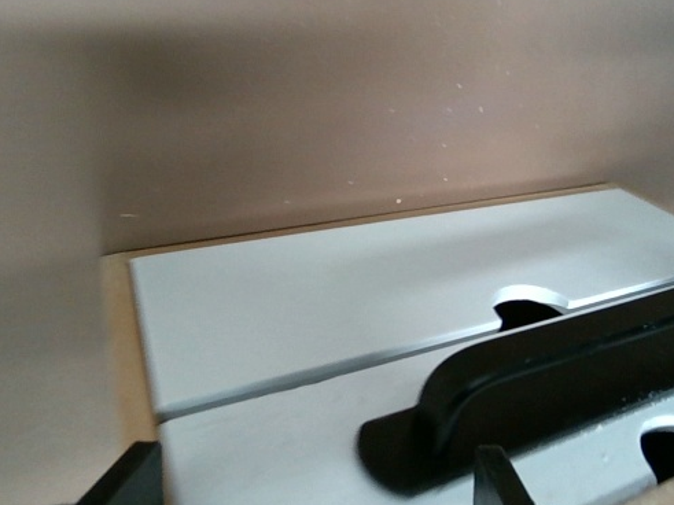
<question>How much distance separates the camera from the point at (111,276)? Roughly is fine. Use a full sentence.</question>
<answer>In camera coordinates, the point at (111,276) has a depth of 25 cm.</answer>
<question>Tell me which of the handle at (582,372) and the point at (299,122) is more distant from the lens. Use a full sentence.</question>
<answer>Seen from the camera, of the handle at (582,372) and the point at (299,122) the further one is the point at (299,122).</answer>
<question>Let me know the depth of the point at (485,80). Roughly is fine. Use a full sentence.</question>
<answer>Looking through the camera, the point at (485,80) is about 30 cm away.</answer>
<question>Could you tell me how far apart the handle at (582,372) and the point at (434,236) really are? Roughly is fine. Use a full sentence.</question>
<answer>The segment joining the handle at (582,372) and the point at (434,236) has a length of 13 cm.</answer>
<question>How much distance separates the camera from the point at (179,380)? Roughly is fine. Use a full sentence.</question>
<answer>In camera coordinates, the point at (179,380) has a depth of 20 cm.</answer>
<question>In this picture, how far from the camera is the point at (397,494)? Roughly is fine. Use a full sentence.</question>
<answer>The depth at the point at (397,494) is 16 cm.</answer>
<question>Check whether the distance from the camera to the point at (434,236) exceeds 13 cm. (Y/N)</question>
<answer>Y</answer>
